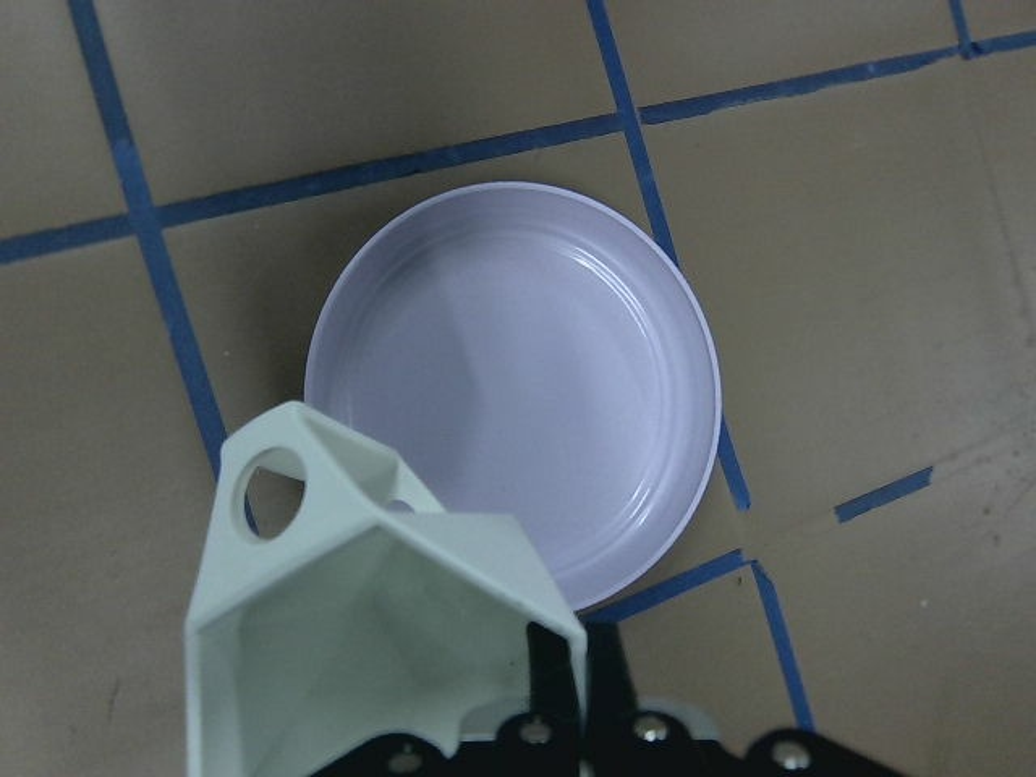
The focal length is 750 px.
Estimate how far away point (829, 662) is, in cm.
41.6
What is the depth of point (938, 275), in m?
0.452
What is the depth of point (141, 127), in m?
0.319
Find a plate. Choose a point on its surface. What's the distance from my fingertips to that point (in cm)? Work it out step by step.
Where the fingertips would meet: pixel (580, 660), depth ≈ 16.0 cm
Plate: pixel (509, 335), depth ≈ 36.2 cm
Forward = object depth − fingertip depth = 36.2 − 16.0 = 20.2 cm
Right of the fingertips ≈ -2.0 cm
Down from the fingertips ≈ -8.3 cm
Straight-line distance = √(forward² + right² + down²) = √(20.2² + (-2.0)² + (-8.3)²) = 21.9 cm
